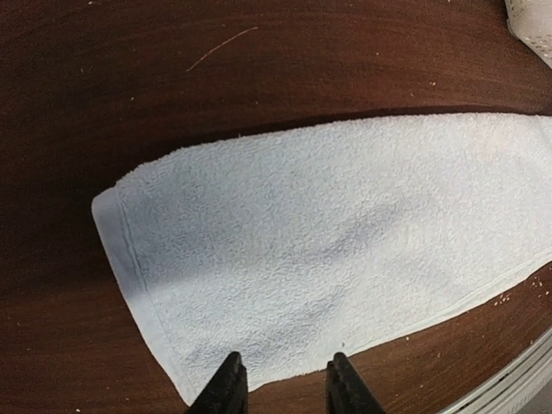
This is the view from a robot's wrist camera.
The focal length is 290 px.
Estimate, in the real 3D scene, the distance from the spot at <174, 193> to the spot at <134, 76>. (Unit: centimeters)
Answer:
roughly 8.0 centimeters
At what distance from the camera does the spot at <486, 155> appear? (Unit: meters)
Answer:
roughly 0.208 meters
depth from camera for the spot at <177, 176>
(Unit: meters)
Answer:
roughly 0.150 meters
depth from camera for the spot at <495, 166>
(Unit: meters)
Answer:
roughly 0.211 meters
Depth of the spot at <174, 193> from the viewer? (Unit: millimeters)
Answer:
roughly 152 millimeters
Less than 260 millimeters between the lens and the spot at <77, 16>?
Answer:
yes
